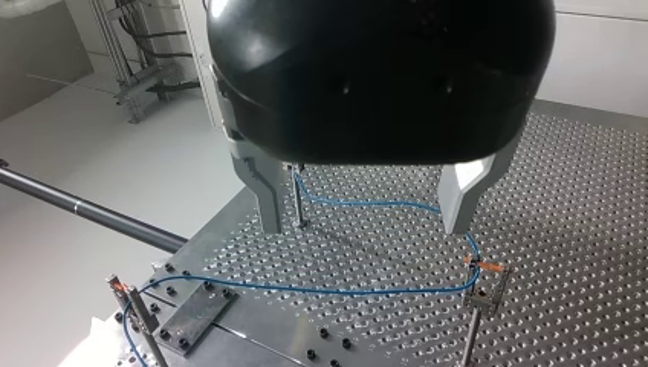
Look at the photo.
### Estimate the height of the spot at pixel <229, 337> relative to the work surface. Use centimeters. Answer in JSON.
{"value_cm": 0.0}

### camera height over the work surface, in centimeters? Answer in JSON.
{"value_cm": 47.8}

